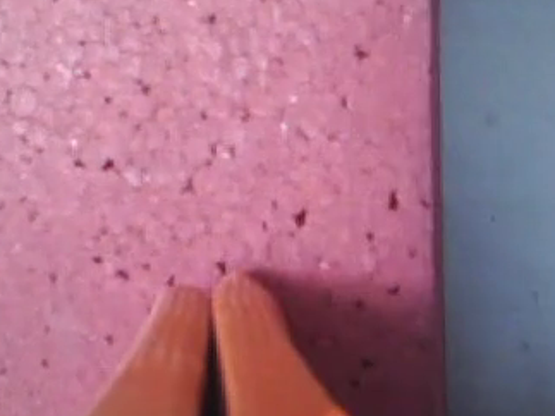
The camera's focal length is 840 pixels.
### Camera-to-surface at x=30, y=86 range, in mm? No need to be exact.
129

### What's the depth to the surface at x=69, y=133, in mm? No need to be exact.
129

### In this picture, how far from the camera is the surface at x=181, y=155, in mm? No need to be exact.
126

### Which object has the greater depth, the surface at x=481, y=353 or the surface at x=317, y=258?
surface at x=481, y=353

